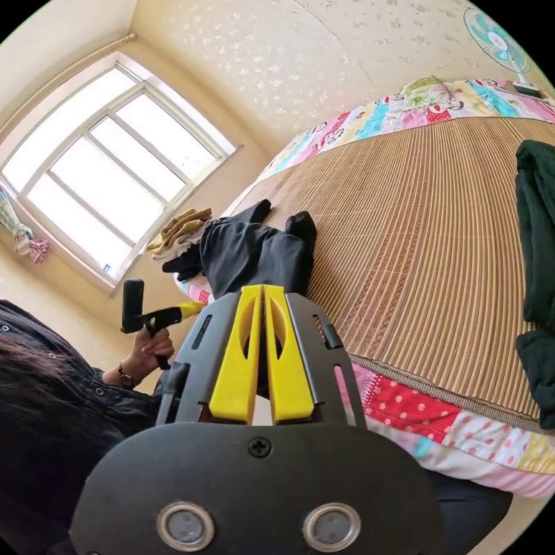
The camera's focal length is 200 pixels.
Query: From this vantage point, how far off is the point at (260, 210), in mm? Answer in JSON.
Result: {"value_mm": 808}
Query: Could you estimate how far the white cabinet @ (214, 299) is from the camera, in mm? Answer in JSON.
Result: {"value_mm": null}
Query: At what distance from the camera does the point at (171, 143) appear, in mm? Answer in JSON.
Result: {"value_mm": 1733}
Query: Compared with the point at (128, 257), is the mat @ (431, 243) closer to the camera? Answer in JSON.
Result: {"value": true}
